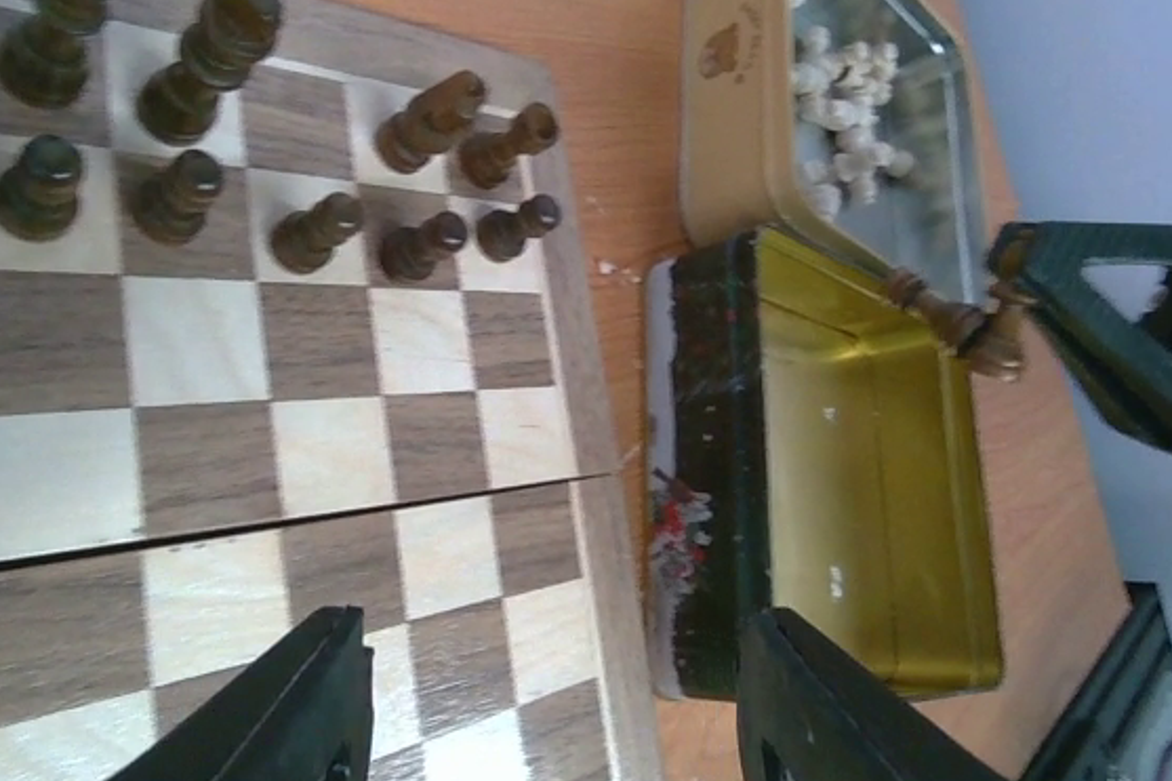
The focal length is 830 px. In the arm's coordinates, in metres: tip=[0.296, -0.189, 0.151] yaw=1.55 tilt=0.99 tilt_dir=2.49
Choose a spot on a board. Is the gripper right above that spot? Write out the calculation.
Board: at (156, 451)
Going straight down, the gripper lands at: (210, 642)
Error right in the image ≈ -0.016 m
Error up in the image ≈ 0.040 m
Image right, in the arm's axes = (cos(yaw), sin(yaw)) = (cos(1.55), sin(1.55)) = (0.021, 1.000)
Image up, in the arm's axes = (-sin(yaw), cos(yaw)) = (-1.000, 0.021)
Move = error right * image right + error up * image up = -0.016 * (0.021, 1.000) + 0.040 * (-1.000, 0.021) = (-0.040, -0.015) m
Goal = tip + move = (0.296, -0.189) + (-0.040, -0.015) = (0.256, -0.204) m
Distance to move = sqrt((-0.040)^2 + (-0.015)^2) = 0.043 m
Lined up (within 0.02 m)? 0.043 >= 0.02, so no
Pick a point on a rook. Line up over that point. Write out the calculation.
Rook: at (43, 53)
Going straight down, the gripper lands at: (210, 642)
Error right in the image ≈ -0.053 m
Error up in the image ≈ 0.114 m
Image right, in the arm's axes = (cos(yaw), sin(yaw)) = (cos(1.55), sin(1.55)) = (0.021, 1.000)
Image up, in the arm's axes = (-sin(yaw), cos(yaw)) = (-1.000, 0.021)
Move = error right * image right + error up * image up = -0.053 * (0.021, 1.000) + 0.114 * (-1.000, 0.021) = (-0.115, -0.051) m
Goal = tip + move = (0.296, -0.189) + (-0.115, -0.051) = (0.181, -0.240) m
Distance to move = sqrt((-0.115)^2 + (-0.051)^2) = 0.126 m
Lined up before the move (within 0.02 m)? 0.126 >= 0.02, so no
